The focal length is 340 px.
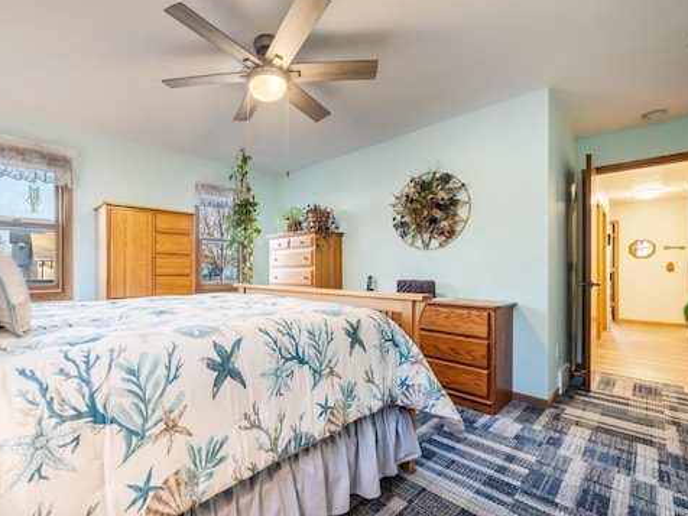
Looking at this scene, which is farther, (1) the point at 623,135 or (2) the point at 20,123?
(1) the point at 623,135

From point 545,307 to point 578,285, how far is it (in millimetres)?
961

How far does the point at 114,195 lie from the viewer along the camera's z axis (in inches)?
136

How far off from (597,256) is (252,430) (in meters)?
6.04

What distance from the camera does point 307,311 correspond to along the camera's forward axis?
5.18ft

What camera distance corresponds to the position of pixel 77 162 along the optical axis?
316cm

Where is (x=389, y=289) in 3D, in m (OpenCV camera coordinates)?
(0.47, 0.37, 3.90)

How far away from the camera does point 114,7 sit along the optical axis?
1745 millimetres

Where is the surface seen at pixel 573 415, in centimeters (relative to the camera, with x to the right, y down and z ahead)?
(169, 120, 278)

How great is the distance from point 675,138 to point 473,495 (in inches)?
147

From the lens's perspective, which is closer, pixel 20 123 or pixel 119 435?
pixel 119 435

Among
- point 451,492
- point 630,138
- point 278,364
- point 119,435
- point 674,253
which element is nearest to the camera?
point 119,435

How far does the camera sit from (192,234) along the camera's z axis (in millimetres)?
3712

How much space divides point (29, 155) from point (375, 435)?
12.4ft

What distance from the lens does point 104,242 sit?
3081 millimetres

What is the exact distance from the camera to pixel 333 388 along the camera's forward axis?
145 centimetres

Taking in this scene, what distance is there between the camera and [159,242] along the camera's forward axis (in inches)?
134

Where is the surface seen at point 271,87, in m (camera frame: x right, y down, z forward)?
(-0.47, -1.03, 2.05)

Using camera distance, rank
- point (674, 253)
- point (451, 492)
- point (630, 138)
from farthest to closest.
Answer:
point (674, 253) → point (630, 138) → point (451, 492)

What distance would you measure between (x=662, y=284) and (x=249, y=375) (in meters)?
8.70

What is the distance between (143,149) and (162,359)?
3.60 metres

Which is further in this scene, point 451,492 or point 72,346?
point 451,492

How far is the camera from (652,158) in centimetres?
367
